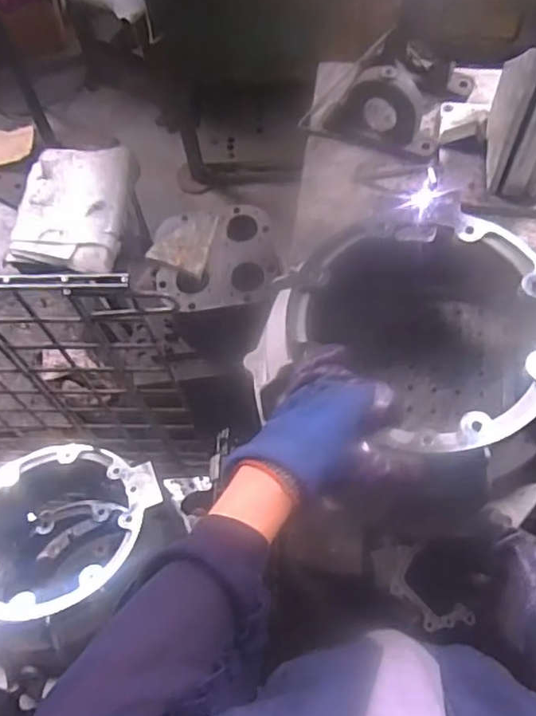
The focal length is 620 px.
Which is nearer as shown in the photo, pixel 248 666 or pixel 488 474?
pixel 248 666

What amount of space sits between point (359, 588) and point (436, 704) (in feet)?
3.227

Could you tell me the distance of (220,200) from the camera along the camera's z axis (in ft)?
5.818

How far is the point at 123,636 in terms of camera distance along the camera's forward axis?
0.350 m

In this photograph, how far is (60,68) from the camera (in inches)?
76.85

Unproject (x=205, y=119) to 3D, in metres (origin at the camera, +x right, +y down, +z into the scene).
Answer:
(-0.169, -0.642, 1.735)

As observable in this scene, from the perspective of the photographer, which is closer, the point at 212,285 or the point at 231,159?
the point at 212,285

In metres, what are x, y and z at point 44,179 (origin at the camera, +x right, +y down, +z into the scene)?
(-0.486, -0.387, 1.396)

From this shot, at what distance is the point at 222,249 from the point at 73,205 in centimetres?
41.7

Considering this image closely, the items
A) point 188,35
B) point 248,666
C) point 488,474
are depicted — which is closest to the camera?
point 248,666

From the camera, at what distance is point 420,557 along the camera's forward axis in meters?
1.033

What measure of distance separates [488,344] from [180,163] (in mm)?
1348

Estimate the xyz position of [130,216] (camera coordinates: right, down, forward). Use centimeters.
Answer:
(-31.8, -32.4, 146.7)

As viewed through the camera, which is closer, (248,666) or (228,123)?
(248,666)

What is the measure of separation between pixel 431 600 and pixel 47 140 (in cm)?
158.6

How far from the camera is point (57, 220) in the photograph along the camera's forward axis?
1.336 metres

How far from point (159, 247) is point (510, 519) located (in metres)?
0.808

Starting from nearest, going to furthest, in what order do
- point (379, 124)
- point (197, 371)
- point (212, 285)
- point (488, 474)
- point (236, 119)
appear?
point (488, 474), point (379, 124), point (212, 285), point (197, 371), point (236, 119)

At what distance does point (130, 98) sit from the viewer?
1943 mm

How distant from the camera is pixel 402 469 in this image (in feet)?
1.574

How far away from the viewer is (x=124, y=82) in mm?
1955

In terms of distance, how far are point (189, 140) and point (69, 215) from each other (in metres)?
0.545

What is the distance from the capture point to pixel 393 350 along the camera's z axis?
66.1cm
